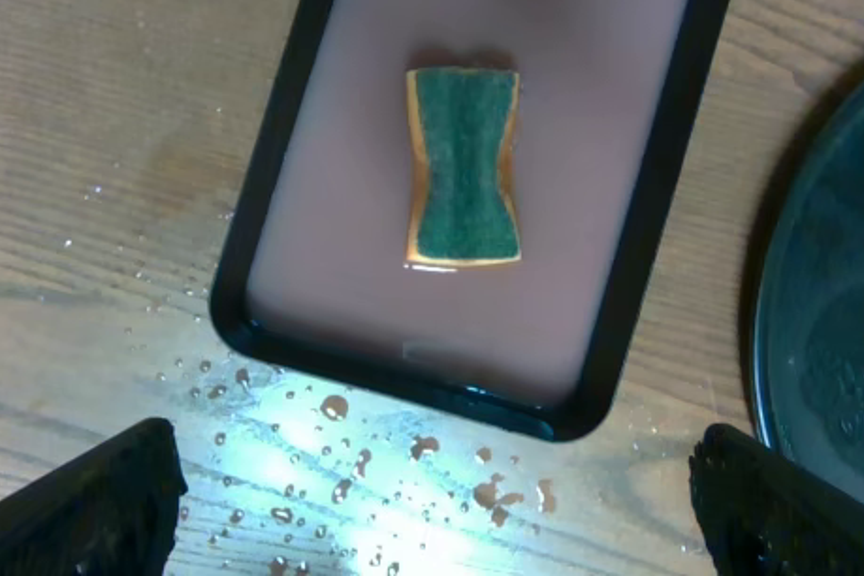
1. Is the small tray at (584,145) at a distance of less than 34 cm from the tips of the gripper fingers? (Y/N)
Y
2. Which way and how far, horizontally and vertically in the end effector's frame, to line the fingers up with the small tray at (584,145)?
7.5 cm right, 2.4 cm down
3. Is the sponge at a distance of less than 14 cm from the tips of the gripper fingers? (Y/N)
N
